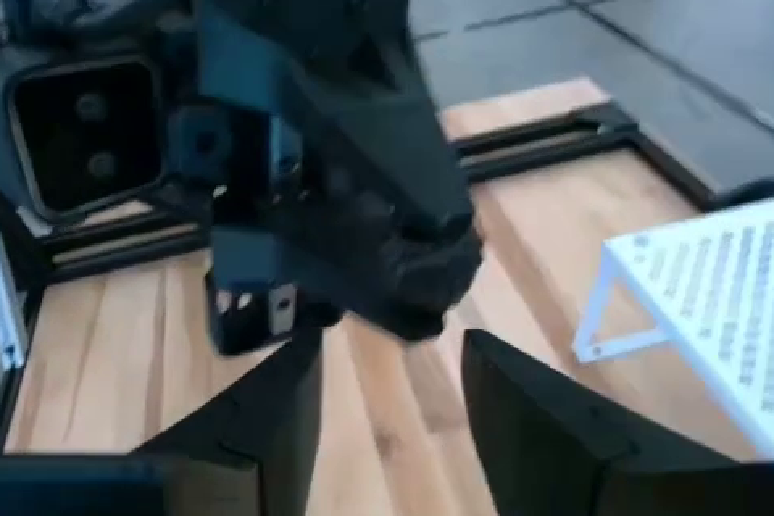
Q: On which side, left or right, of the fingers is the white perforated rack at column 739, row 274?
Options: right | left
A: right
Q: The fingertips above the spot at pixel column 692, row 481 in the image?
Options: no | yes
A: yes
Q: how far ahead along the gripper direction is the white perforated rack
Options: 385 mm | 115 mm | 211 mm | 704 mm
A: 211 mm
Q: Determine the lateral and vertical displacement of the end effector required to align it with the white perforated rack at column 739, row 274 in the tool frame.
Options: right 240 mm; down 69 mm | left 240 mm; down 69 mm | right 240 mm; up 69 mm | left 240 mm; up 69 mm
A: right 240 mm; down 69 mm
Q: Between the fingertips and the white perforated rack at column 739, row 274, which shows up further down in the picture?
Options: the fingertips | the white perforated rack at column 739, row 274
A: the fingertips
